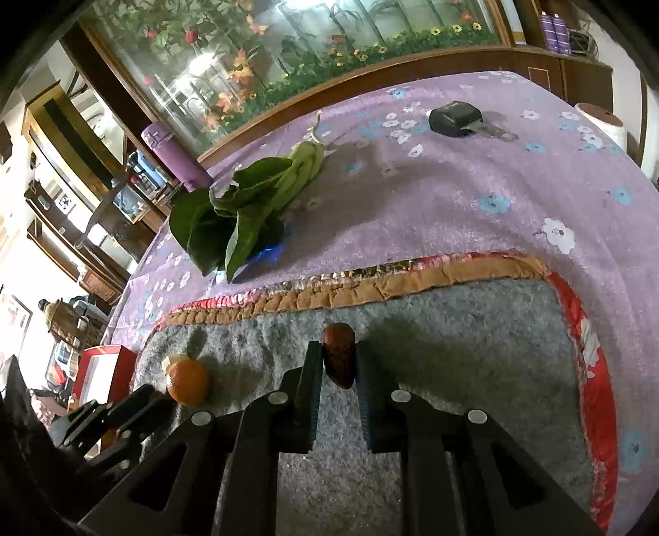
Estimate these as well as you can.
Roughly how far is the metal blade located at (489, 130) from the grey mat located at (453, 330) in the actual scene?
A: 23cm B: 11cm
A
Roughly how far is pixel (232, 137) from pixel (338, 429) in the actual scene?
A: 65cm B: 30cm C: 141cm
C
Roughly how far is pixel (379, 251) from pixel (546, 356) in the actual scene?
A: 12cm B: 17cm
A
